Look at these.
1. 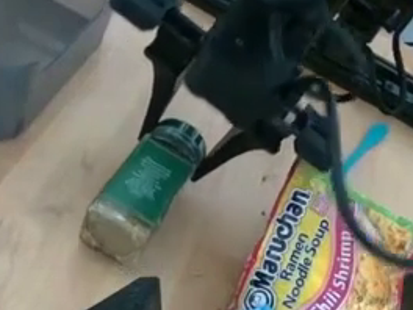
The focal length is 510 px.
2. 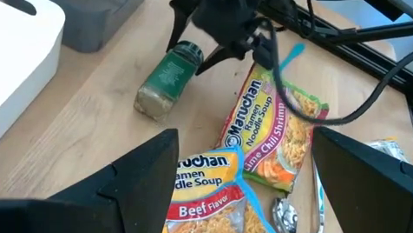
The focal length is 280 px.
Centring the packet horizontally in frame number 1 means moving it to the left.
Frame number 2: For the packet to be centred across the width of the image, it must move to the left.
